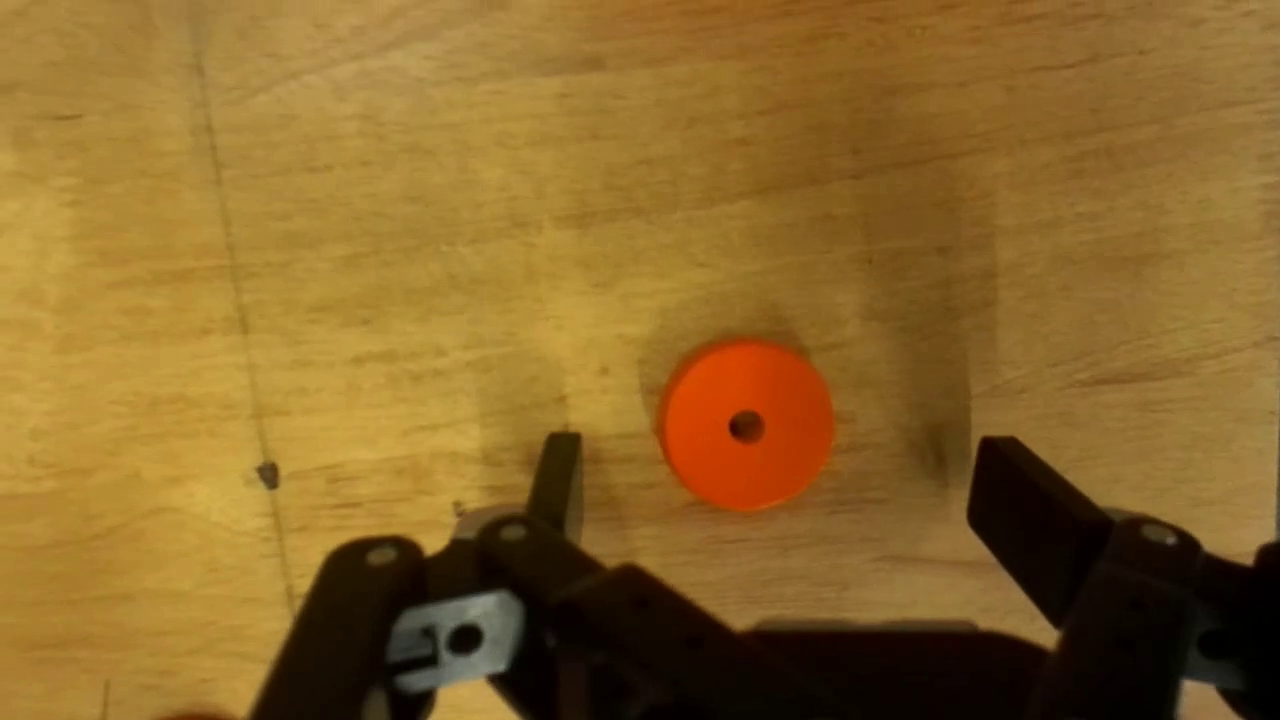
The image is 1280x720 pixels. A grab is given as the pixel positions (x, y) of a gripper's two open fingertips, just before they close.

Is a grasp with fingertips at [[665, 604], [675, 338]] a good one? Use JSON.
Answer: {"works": false, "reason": "slips"}

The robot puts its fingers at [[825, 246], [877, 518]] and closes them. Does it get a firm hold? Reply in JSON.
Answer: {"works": false, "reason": "slips"}

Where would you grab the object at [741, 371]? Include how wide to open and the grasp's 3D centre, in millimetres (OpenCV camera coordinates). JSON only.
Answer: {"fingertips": [[633, 497], [852, 337]], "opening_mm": 59, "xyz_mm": [22, 12, 161]}

